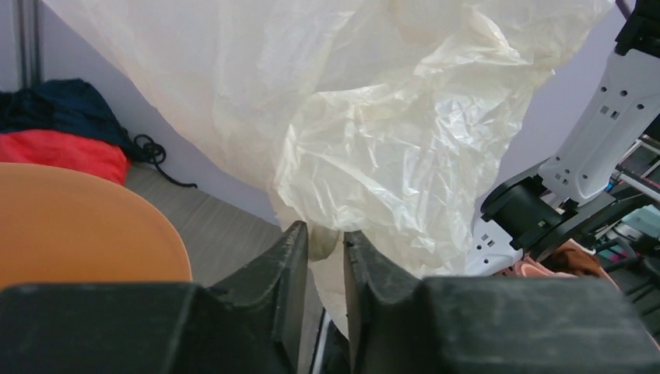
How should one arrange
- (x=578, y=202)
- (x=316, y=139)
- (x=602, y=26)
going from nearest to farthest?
(x=316, y=139), (x=578, y=202), (x=602, y=26)

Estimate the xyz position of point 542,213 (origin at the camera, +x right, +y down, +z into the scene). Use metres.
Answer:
(0.250, 0.029, 0.391)

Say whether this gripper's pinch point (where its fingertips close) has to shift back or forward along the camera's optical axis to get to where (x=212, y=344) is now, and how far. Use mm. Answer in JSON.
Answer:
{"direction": "back", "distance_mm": 112}

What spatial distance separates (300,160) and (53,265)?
0.332 m

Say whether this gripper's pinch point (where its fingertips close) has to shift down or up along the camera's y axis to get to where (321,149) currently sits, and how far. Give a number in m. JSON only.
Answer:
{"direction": "up", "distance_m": 0.035}

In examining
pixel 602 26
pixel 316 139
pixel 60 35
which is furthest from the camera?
pixel 60 35

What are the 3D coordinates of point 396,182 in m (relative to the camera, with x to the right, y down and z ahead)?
(0.029, -0.003, 0.146)

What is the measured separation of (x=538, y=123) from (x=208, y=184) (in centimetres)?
64.8

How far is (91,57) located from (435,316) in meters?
0.825

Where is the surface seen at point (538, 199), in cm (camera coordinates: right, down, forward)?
(25.2, 1.3, 40.4)

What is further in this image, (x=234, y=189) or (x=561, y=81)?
(x=234, y=189)

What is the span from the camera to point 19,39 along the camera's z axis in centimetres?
62.2

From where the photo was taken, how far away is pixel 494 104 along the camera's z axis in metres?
0.170

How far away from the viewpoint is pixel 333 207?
13.8 cm

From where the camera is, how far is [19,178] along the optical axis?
0.278 m

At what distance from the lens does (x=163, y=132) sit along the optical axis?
0.708 metres

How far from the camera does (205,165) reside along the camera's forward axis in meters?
0.718

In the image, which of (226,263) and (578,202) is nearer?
(578,202)

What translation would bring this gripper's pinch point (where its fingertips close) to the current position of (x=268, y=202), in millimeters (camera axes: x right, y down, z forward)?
(-129, 11, 568)

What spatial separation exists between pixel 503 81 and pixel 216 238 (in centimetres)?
57.0

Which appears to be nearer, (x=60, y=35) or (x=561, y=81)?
(x=561, y=81)

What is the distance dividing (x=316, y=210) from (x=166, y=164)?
68.5cm

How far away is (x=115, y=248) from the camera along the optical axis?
1.061 ft

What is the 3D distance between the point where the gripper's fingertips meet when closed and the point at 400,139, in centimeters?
5.2

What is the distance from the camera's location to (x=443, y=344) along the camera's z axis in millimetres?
30

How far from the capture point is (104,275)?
1.118ft

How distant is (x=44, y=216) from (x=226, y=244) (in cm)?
34.5
